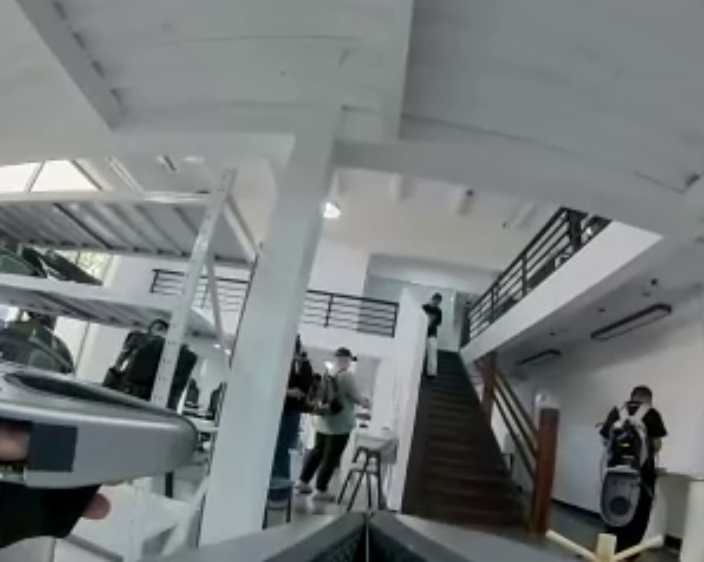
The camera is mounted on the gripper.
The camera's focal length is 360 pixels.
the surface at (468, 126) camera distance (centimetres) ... 203.8
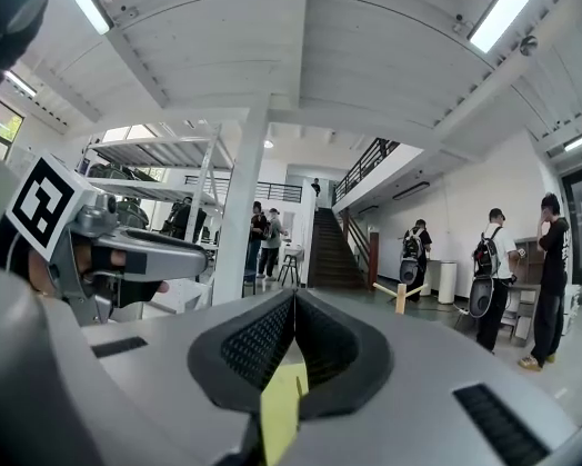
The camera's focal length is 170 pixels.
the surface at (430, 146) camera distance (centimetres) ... 174.9
